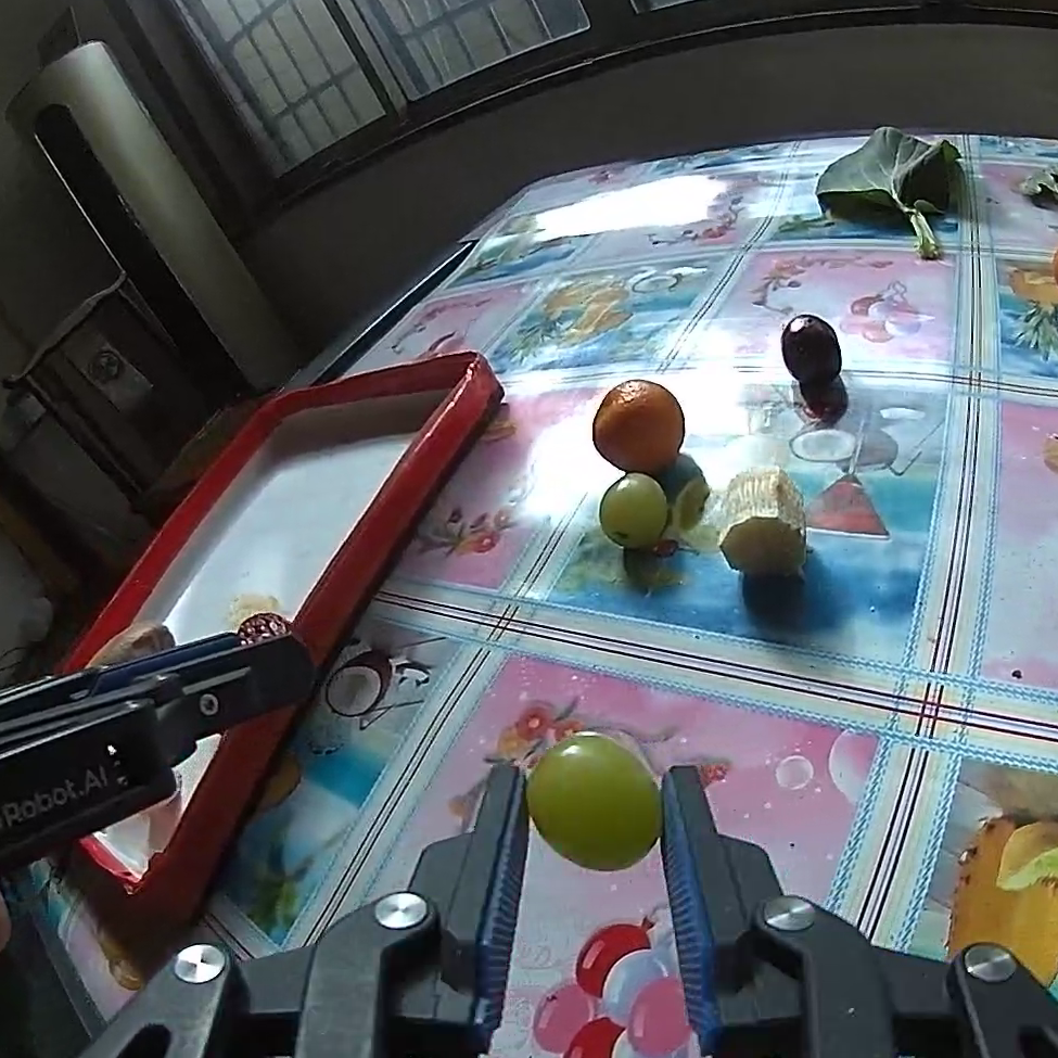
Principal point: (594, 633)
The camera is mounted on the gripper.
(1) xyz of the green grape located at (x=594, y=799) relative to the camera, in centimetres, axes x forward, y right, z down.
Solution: (10.9, 0.1, 3.0)
